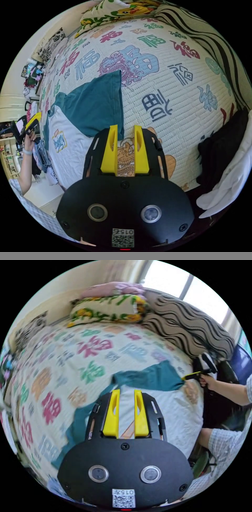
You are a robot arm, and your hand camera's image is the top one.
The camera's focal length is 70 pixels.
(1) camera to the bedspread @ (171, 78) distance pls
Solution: 5.8 inches
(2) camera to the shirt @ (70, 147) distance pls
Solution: 10.7 inches
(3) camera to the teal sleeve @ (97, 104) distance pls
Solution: 8.2 inches
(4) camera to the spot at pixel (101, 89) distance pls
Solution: 7.9 inches
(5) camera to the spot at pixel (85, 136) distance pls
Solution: 9.6 inches
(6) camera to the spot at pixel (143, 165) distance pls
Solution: 2.5 inches
